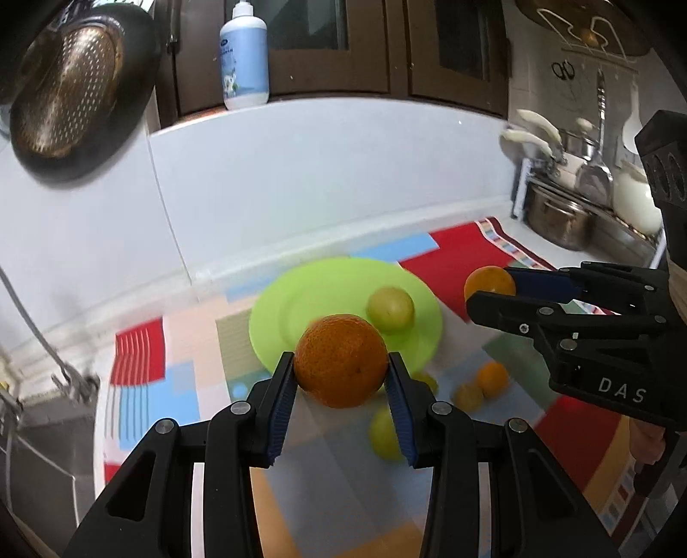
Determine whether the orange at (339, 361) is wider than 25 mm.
Yes
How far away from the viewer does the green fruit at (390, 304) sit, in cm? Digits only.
26.4
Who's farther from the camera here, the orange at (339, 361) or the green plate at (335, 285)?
green plate
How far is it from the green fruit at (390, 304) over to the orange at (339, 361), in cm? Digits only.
17.6
